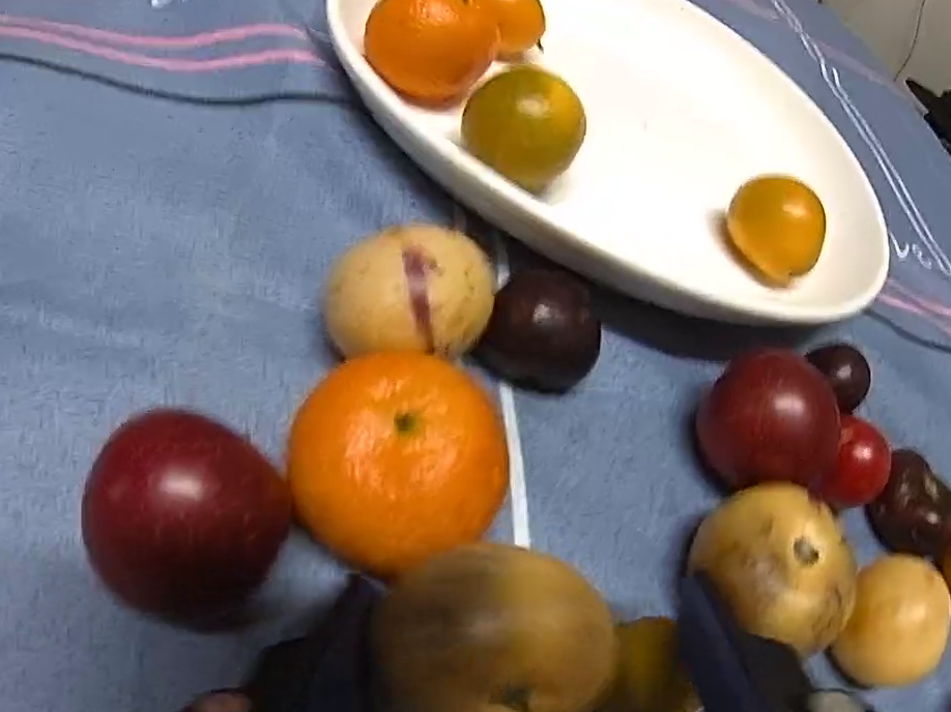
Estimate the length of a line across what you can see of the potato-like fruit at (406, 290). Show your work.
True size ≈ 3.7 cm
Opposite edges: (325, 290), (492, 291)
Apparent size = sqrt((492 - 325)^2 + (291 - 290)^2) = 167 px
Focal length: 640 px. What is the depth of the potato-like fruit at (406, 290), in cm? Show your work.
Distance from the camera = focal length * true size / apparent size = 640 * 3.7 / 167 = 14.2 cm
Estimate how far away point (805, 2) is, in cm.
53.9
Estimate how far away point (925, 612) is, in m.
0.146
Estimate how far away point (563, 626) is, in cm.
10.1
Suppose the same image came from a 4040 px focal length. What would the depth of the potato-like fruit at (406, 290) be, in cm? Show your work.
Distance from the camera = focal length * true size / apparent size = 4040 * 3.7 / 167 = 89.5 cm
